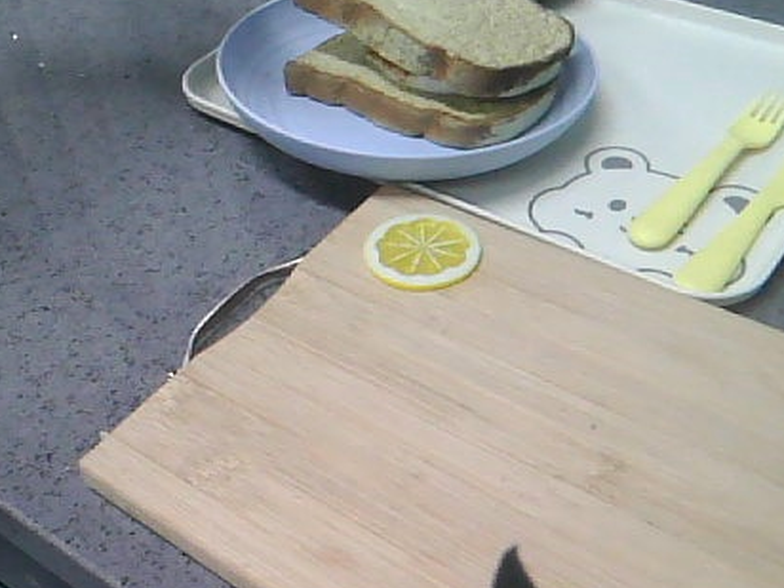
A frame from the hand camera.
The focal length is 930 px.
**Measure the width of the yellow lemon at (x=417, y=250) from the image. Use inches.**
Something like 2.3 inches.

